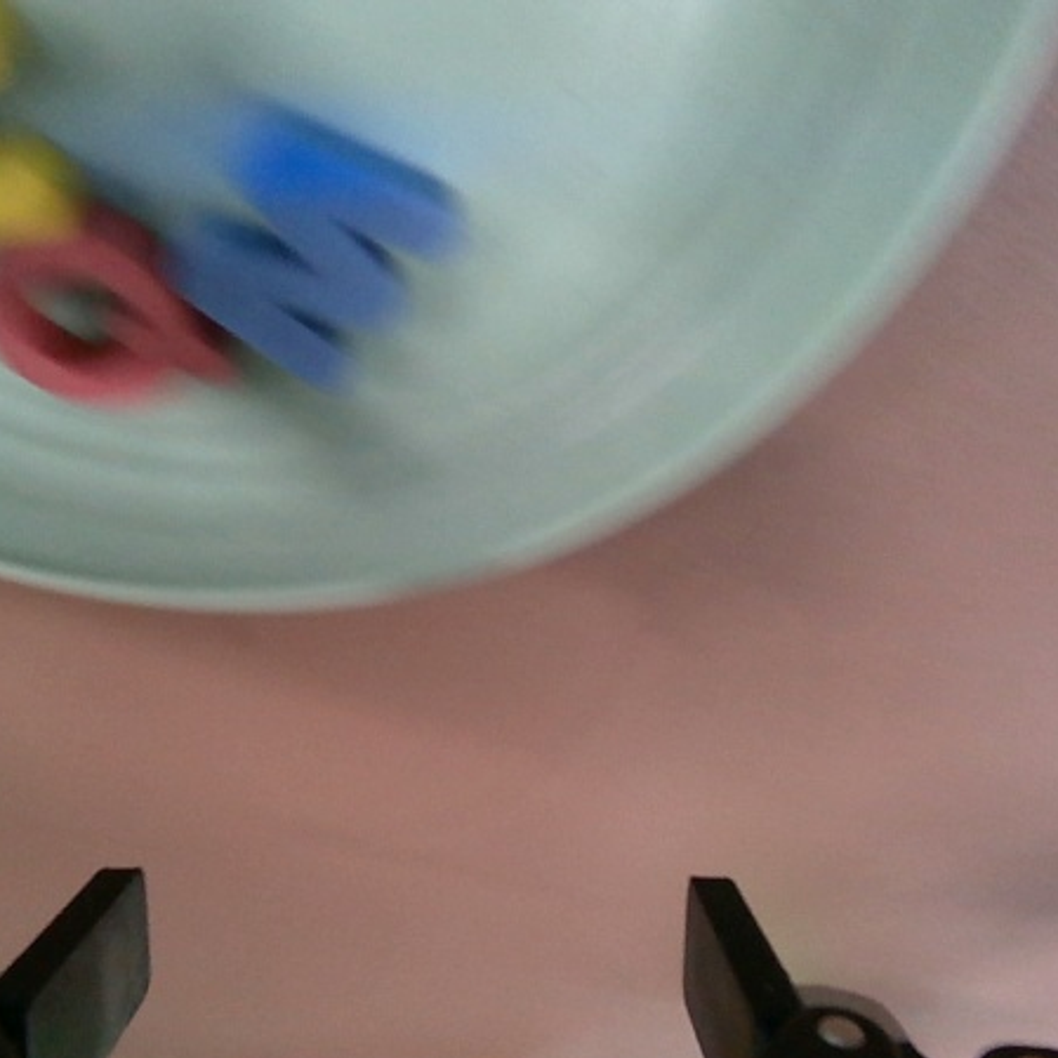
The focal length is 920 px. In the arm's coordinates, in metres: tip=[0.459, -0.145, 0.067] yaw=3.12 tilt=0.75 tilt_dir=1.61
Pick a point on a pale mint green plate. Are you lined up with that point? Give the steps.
Pale mint green plate: at (708, 187)
Going straight down, the gripper lands at: (407, 603)
Gap right in the picture: about 0.051 m
Gap up in the picture: about 0.101 m
Picture right, in the arm's axes = (cos(yaw), sin(yaw)) = (cos(3.12), sin(3.12)) = (-1.000, 0.022)
Picture up, in the arm's axes = (-sin(yaw), cos(yaw)) = (-0.022, -1.000)
Move = gap right * picture right + gap up * picture up = 0.051 * (-1.000, 0.022) + 0.101 * (-0.022, -1.000) = (-0.053, -0.100) m
New position = tip + move = (0.459, -0.145) + (-0.053, -0.100) = (0.406, -0.245) m
Length of the move = sqrt((-0.053)^2 + (-0.100)^2) = 0.113 m
Lined up (within 0.02 m)? 0.113 >= 0.02, so no
